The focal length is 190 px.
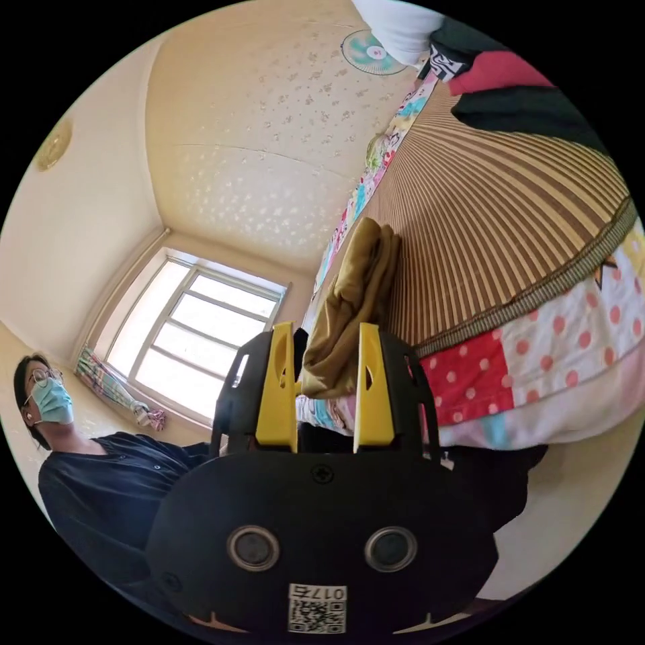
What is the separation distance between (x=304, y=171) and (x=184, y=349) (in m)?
2.374

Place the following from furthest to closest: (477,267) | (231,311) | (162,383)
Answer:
(231,311) > (162,383) > (477,267)

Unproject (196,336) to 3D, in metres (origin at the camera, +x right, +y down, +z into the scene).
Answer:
(-1.583, 0.080, 2.077)

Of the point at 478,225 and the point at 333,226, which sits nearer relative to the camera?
the point at 478,225

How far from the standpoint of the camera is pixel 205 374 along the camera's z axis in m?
1.940

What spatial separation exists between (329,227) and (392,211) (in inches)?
66.04

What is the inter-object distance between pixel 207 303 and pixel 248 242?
1.002 meters

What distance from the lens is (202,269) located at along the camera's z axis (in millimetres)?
2409

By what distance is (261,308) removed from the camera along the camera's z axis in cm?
251.4

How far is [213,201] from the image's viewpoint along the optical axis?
1.769 metres

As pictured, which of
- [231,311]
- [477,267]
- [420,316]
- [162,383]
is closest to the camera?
[477,267]

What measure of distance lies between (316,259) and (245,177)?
4.323 feet

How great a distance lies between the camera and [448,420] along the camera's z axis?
12.8 cm

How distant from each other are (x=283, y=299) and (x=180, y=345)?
1.469 metres

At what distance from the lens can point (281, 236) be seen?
2132 mm

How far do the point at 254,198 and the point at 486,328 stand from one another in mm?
2323

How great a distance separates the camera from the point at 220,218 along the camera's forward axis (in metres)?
1.993

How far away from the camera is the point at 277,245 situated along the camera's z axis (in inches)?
89.08

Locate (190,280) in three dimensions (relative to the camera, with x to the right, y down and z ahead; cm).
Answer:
(-192.6, -72.3, 232.0)

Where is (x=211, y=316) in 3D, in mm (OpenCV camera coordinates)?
(-1452, -173, 2245)

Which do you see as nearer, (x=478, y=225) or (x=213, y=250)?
(x=478, y=225)

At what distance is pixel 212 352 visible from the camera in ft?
6.781

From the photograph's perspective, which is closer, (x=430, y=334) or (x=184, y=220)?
(x=430, y=334)
